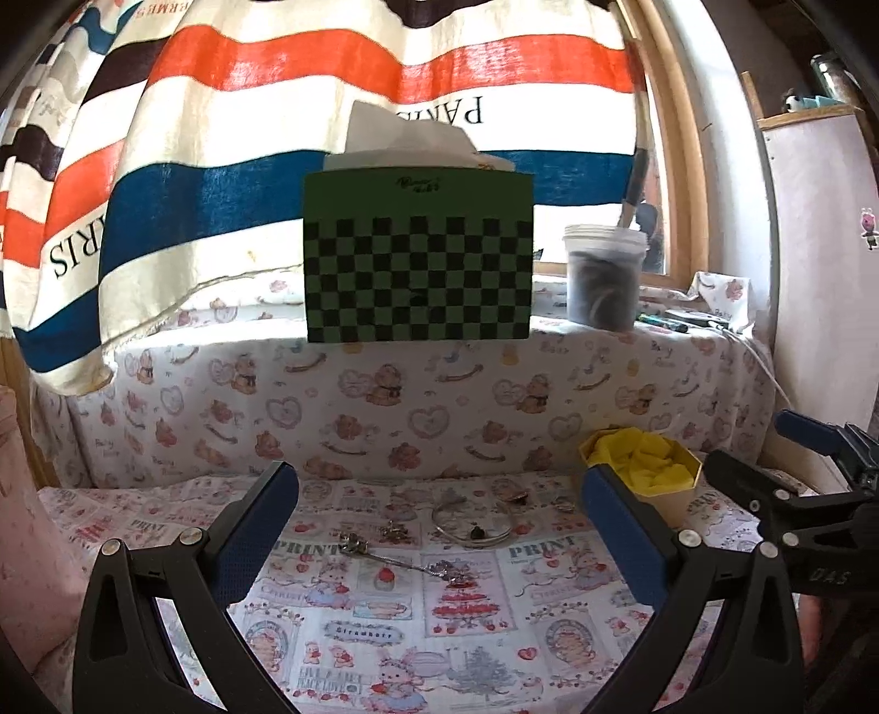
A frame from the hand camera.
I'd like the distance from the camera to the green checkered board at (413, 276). Roughly 23.6cm.
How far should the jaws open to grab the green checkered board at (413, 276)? Roughly 9.1cm.
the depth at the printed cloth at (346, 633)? Roughly 14.2cm.
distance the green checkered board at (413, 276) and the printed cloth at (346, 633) Roughly 23.8cm.
